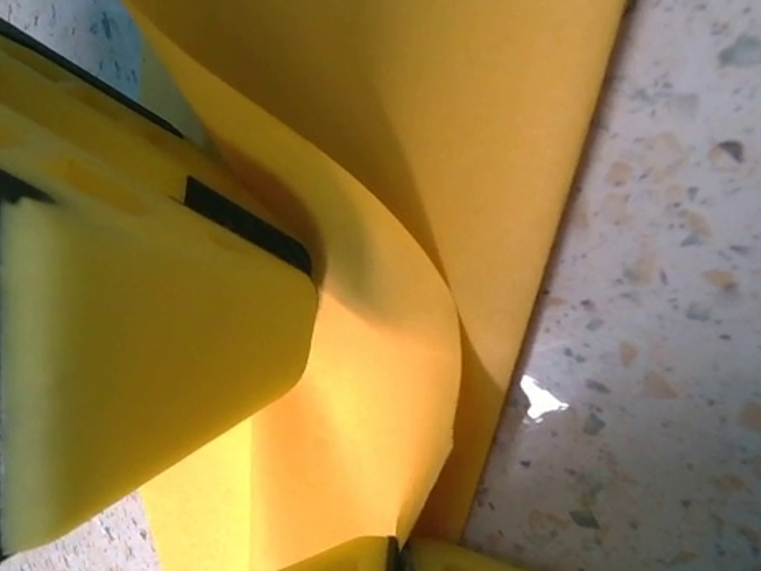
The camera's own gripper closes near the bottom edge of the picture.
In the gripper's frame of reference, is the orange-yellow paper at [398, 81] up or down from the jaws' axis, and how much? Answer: up by 2.6 in
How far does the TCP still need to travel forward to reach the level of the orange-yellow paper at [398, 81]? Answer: 0.5 in
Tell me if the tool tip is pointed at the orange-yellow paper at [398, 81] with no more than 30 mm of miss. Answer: no
